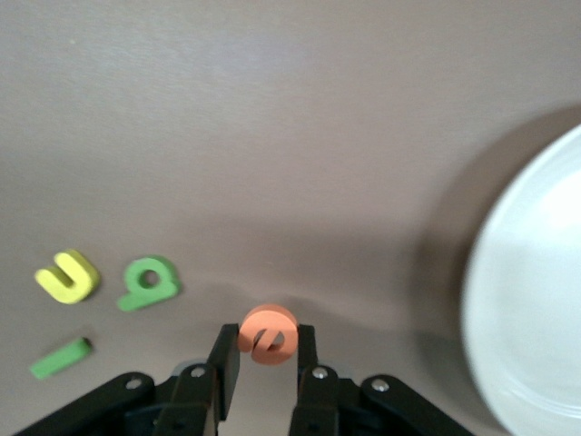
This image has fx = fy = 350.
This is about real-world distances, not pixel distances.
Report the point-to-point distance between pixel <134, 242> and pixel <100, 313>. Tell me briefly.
Best guess: 1.8 in.
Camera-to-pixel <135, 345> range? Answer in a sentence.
Pixel <135, 345> sits about 7.8 in away.
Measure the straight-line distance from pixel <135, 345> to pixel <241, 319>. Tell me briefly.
Around 2.4 in, point to point.
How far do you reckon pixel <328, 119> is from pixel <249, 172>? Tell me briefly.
About 1.9 in.
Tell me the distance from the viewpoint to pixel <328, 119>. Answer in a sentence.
I'd say 7.1 in.
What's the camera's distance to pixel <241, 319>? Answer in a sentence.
It's about 7.7 in away.
